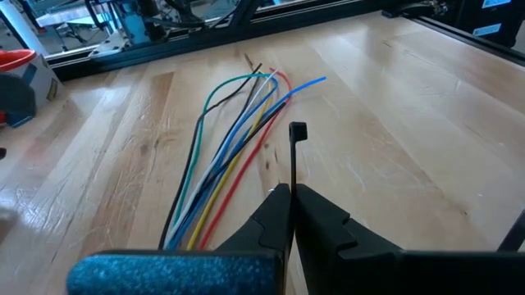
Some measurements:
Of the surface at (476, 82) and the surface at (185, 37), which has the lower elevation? It's the surface at (476, 82).
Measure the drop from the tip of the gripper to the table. The tips are 3.9 cm up.
